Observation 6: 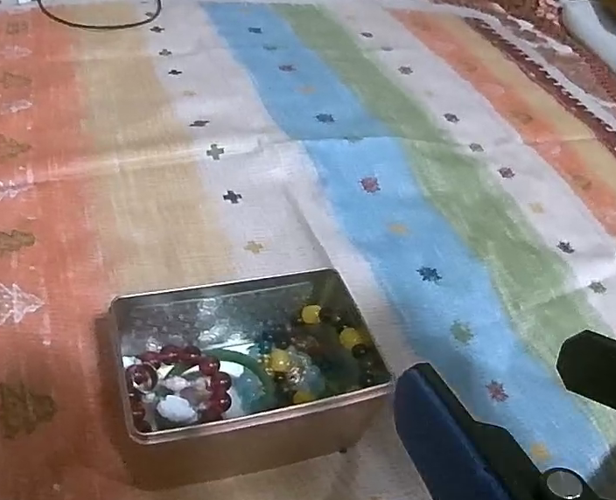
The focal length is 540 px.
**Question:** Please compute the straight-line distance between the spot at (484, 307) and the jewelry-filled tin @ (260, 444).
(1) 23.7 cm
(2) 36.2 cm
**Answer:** 1

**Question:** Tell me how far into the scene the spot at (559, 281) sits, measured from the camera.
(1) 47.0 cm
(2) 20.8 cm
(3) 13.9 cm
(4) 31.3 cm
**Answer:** 1

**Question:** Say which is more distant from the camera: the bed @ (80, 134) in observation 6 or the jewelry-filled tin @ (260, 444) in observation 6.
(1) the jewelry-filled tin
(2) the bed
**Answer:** 2

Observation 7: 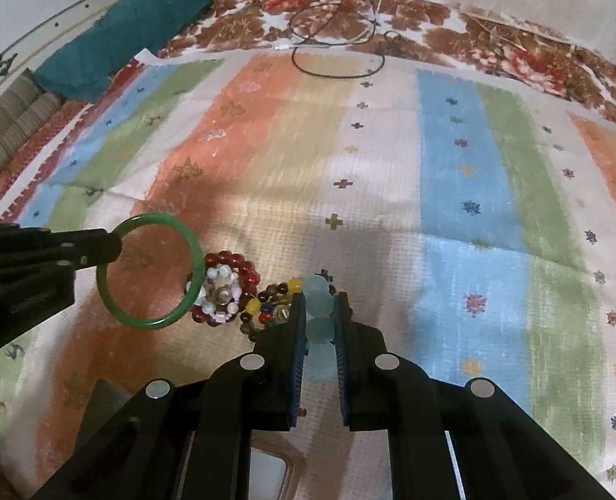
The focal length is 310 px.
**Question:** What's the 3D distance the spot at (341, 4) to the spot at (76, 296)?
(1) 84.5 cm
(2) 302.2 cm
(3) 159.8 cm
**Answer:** 1

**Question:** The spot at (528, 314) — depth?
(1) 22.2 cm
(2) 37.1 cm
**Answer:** 1

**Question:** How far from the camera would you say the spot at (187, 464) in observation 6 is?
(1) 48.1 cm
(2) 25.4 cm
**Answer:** 2

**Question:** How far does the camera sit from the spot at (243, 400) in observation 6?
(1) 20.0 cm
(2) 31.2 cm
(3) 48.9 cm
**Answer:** 2

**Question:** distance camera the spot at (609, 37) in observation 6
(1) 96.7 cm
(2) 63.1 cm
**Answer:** 1

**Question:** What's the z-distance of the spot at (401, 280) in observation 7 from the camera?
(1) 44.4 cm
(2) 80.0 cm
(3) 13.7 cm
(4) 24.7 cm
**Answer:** 4

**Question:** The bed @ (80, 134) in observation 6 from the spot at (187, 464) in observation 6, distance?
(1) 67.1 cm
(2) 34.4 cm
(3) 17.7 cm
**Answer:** 2

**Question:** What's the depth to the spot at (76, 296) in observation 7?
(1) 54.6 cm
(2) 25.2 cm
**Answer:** 2

